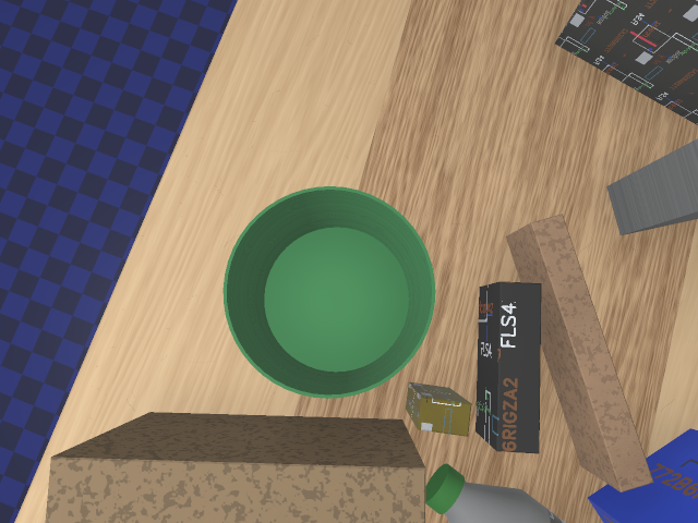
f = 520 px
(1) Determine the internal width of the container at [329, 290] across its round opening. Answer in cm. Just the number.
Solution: 11.1
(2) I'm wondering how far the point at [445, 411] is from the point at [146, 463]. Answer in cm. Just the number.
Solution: 17.0
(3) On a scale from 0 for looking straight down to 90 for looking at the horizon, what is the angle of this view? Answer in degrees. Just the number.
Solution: 6
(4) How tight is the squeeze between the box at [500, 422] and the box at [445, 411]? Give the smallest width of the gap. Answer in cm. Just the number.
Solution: 2.0
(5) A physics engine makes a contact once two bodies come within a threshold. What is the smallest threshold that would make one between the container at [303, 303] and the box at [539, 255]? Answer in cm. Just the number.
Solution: 8.2
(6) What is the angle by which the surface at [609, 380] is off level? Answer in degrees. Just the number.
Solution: 0
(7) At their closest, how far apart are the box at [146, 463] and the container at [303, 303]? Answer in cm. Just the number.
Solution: 3.2
